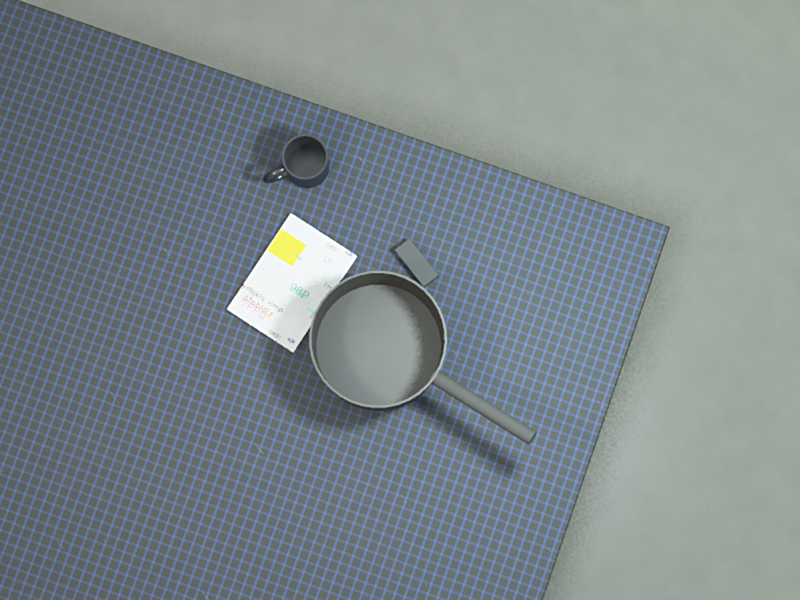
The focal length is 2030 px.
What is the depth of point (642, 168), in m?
3.830
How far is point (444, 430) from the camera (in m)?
3.037
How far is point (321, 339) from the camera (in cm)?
304.9
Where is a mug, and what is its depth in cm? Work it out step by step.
Location: (302, 162)
Edges: (282, 153), (322, 181)
Size in pixels = √((322 - 282)² + (181 - 153)²) = 49 px
True size ≈ 7.7 cm
Distance from the camera = focal length · true size / size in pixels = 2030 · 7.7 / 49 = 319.0 cm
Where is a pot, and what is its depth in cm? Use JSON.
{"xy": [389, 347], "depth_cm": 304.8}
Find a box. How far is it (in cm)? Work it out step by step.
Location: (416, 263)
Edges: (401, 244), (431, 282)
Size in pixels = √((431 - 401)² + (282 - 244)²) = 48 px
True size ≈ 7.4 cm
Distance from the camera = focal length · true size / size in pixels = 2030 · 7.4 / 48 = 313.0 cm
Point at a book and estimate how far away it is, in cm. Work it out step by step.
Location: (291, 282)
Edges: (260, 330), (323, 235)
Size in pixels = √((323 - 260)² + (330 - 235)²) = 114 px
True size ≈ 17.4 cm
Distance from the camera = focal length · true size / size in pixels = 2030 · 17.4 / 114 = 309.8 cm
